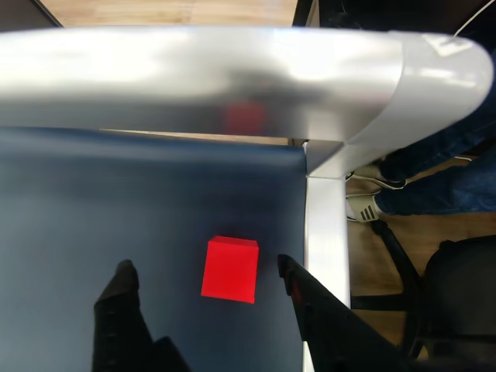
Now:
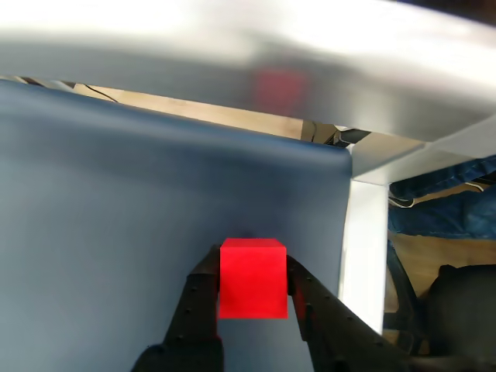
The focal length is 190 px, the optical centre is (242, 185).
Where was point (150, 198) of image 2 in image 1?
[125, 216]
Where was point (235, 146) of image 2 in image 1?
[197, 158]
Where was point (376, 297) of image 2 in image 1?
[342, 282]
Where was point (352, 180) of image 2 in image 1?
[308, 177]
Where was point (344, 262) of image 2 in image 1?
[308, 253]
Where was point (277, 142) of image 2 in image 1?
[236, 150]
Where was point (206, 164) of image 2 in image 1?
[172, 179]
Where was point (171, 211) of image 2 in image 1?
[145, 226]
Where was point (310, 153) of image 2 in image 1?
[267, 156]
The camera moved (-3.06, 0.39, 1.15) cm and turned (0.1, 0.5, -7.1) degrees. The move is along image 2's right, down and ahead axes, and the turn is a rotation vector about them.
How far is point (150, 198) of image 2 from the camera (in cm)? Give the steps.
Same point in image 1: (125, 216)
Lens distortion: small
With the camera's turn undone = (125, 216) rotated by (-0.1, -0.5, 7.1) degrees = (120, 202)
Parallax in x = 120 - 150 = -30 px
Pixels from centre = 120 - 242 = -122 px
Depth = (focal length * move right - pixels from centre * move ahead) / parallax = (190 * (-3.06) - (-122) * 1.15) / (-30) = (-581.4 - (-140.3)) / (-30) = -441.1 / (-30) = 14.7 cm
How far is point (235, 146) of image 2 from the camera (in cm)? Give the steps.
Same point in image 1: (197, 158)
Lens distortion: small
With the camera's turn undone = (197, 158) rotated by (-0.1, -0.5, 7.1) degrees = (199, 153)
Parallax in x = 199 - 235 = -36 px
Pixels from centre = 199 - 242 = -43 px
Depth = (focal length * move right - pixels from centre * move ahead) / parallax = (190 * (-3.06) - (-43) * 1.15) / (-36) = (-581.4 - (-49.45)) / (-36) = -531.95 / (-36) = 14.8 cm
